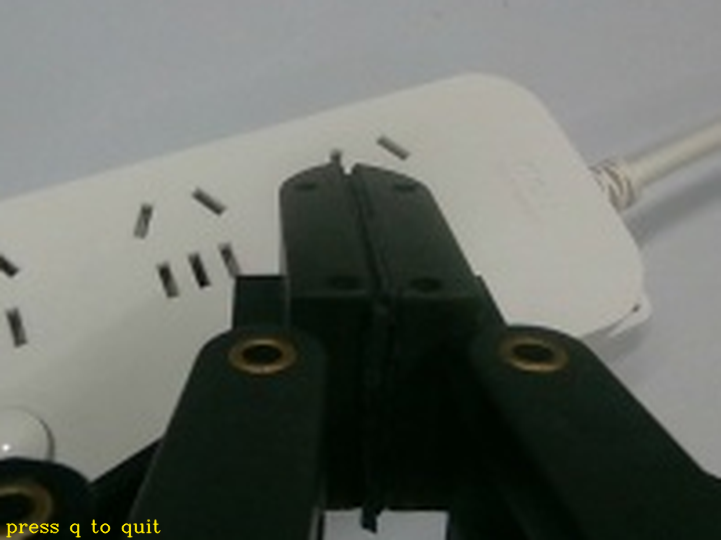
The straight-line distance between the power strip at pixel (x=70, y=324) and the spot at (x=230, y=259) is 3.3 cm.
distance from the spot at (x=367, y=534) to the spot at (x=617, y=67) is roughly 15.6 cm
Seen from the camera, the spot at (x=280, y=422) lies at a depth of 6.8 cm.
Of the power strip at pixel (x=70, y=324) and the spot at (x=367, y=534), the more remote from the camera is the spot at (x=367, y=534).
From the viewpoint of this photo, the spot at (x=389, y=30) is 23.3 cm away.
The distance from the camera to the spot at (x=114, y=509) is 6.6 cm.
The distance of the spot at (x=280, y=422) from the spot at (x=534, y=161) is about 12.3 cm.
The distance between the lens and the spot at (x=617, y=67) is 23.9 cm.
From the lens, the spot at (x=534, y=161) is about 17.6 cm away.
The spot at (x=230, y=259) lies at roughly 15.4 cm from the camera.
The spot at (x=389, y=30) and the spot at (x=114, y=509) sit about 19.3 cm from each other.
